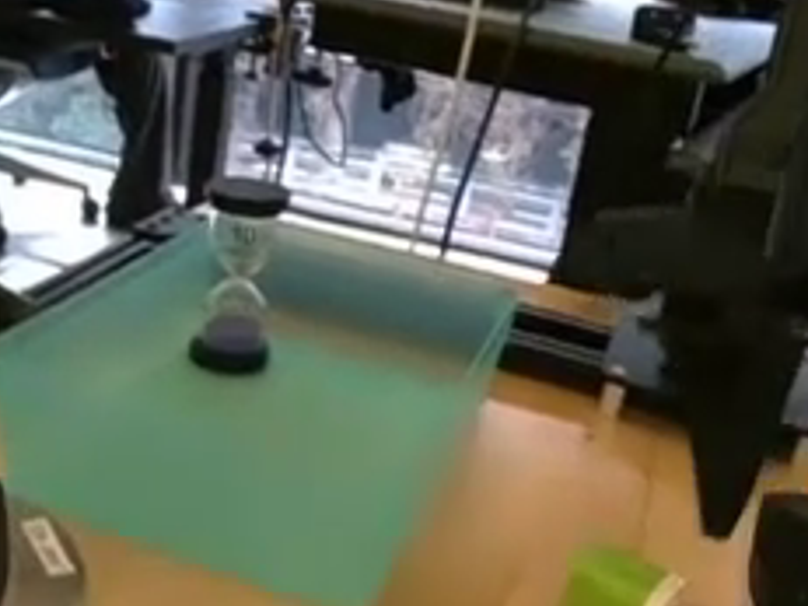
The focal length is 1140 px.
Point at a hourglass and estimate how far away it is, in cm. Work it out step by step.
Pixel: (246, 201)
Edges: (227, 374), (250, 179)
Span in the image = sqrt((250 - 227)^2 + (374 - 179)^2) = 196 px
Physical span ≈ 10.8 cm
Distance from the camera = focal length * physical span / span in the image = 1140 * 10.8 / 196 = 62.8 cm
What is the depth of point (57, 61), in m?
2.354
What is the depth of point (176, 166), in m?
2.611
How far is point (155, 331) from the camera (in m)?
0.642
